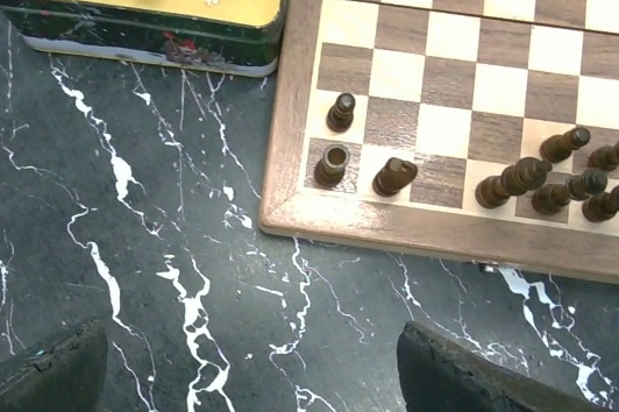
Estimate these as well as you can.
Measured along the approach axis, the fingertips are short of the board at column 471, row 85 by 7 inches.
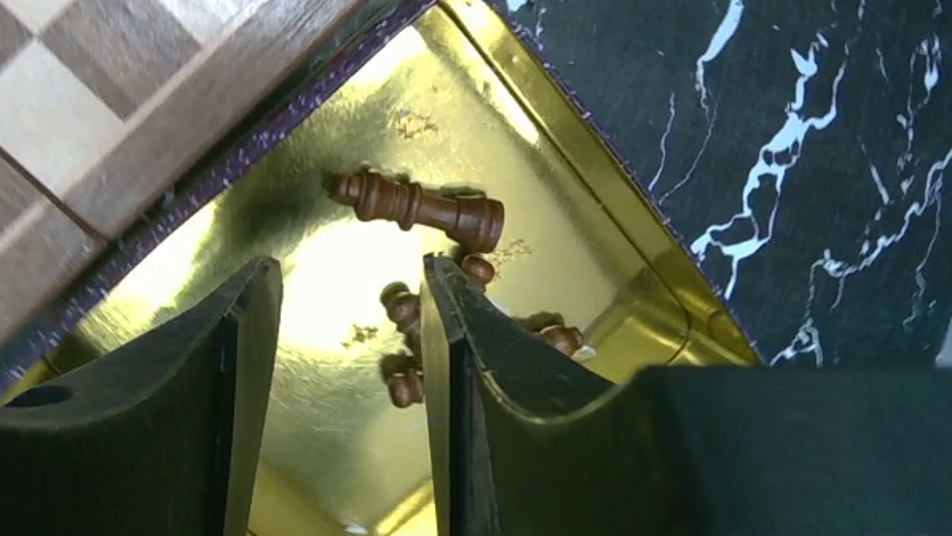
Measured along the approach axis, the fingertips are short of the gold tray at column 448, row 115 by 3 inches.
